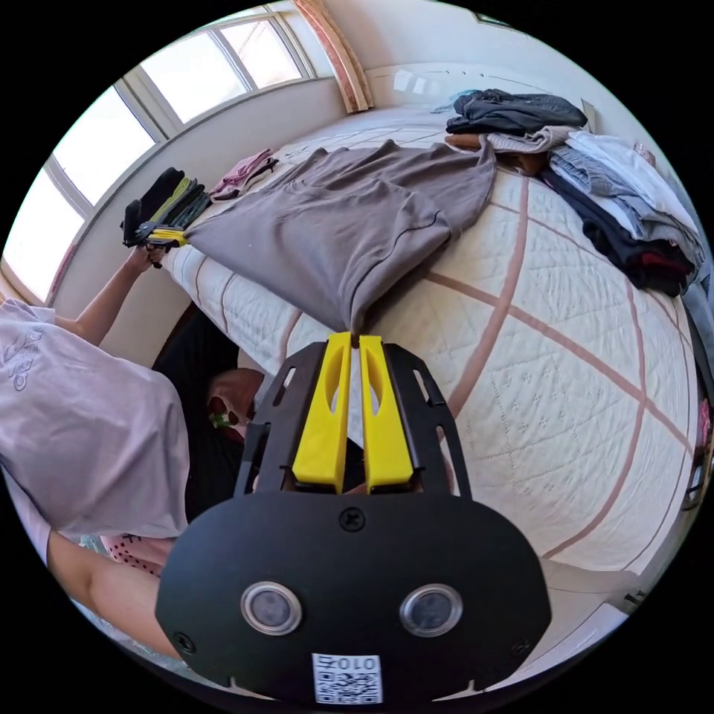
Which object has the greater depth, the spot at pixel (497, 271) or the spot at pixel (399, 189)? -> the spot at pixel (399, 189)
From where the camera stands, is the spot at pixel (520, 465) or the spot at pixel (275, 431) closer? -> the spot at pixel (275, 431)
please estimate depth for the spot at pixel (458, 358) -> 14.6 centimetres
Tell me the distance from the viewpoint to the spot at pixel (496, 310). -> 14.7 centimetres
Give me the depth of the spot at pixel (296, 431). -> 7.1 centimetres
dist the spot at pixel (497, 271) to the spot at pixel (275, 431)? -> 21.4 centimetres
